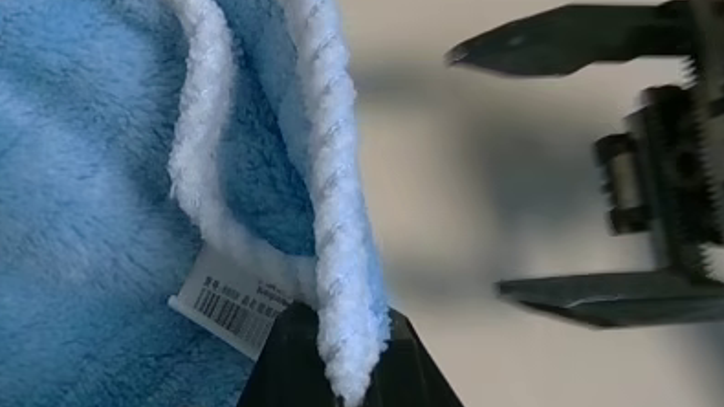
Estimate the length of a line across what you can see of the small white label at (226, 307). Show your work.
Actual size ≈ 1.2 cm
Opposite edges: (211, 332), (249, 273)
Apparent size = √((249 - 211)² + (332 - 273)²) = 70 px
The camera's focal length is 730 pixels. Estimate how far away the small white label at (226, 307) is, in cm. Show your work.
Distance from the camera = focal length · actual size / apparent size = 730 · 1.2 / 70 = 12.5 cm
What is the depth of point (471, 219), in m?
0.286
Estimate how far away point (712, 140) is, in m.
0.221
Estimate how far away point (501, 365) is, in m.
0.270
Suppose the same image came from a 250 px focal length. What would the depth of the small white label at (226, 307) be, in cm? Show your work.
Distance from the camera = focal length · actual size / apparent size = 250 · 1.2 / 70 = 4.3 cm
